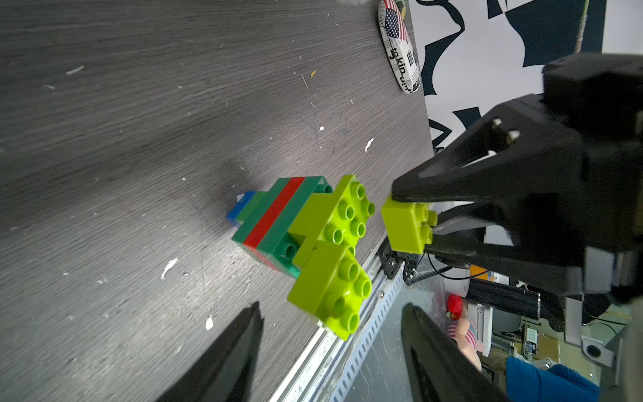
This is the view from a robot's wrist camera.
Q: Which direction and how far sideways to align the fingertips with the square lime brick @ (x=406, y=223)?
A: Right: 4.5 centimetres.
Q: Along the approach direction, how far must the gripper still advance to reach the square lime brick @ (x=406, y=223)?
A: 4.5 centimetres.
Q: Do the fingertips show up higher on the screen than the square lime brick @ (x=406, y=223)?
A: No.
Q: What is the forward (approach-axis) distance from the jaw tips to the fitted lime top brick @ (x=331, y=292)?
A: 0.7 centimetres.
